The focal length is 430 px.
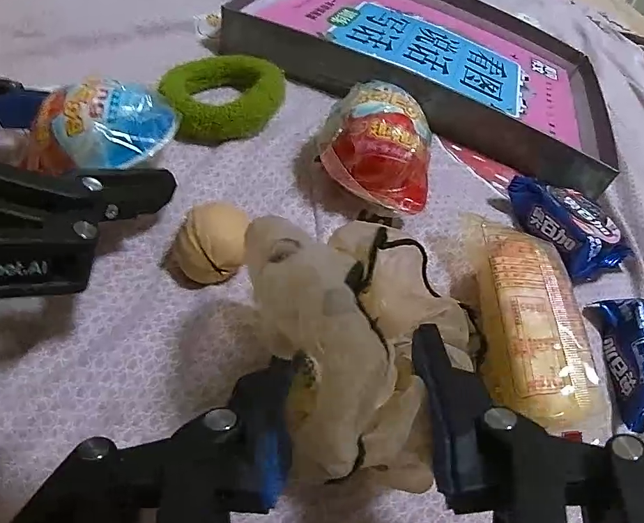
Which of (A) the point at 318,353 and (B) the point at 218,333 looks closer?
(A) the point at 318,353

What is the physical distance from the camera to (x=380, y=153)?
17.9 centimetres

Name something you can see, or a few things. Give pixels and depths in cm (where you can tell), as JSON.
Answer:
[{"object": "long clear-wrapped biscuit pack", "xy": [533, 333]}, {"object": "beige plush toy", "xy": [353, 298], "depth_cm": 11.0}]

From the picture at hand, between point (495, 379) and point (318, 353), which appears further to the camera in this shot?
point (495, 379)

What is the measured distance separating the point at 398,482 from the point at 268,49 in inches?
10.61

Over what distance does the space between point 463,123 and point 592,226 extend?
0.108 meters

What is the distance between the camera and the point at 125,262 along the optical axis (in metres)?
0.160

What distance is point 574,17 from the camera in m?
0.524

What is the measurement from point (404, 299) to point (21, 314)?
0.140 meters

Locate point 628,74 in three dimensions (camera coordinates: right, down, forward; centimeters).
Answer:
(41.3, -24.8, 43.0)

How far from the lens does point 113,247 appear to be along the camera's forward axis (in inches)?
6.40

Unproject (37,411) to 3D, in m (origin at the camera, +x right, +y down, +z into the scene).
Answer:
(-0.097, 0.052, 0.116)

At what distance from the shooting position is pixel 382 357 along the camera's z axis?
10.3 centimetres

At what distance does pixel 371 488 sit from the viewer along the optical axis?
123 millimetres

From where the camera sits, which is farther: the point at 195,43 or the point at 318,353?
the point at 195,43

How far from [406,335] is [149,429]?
0.086 m

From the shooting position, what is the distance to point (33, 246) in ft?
0.303

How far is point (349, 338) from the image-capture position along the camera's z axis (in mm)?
103
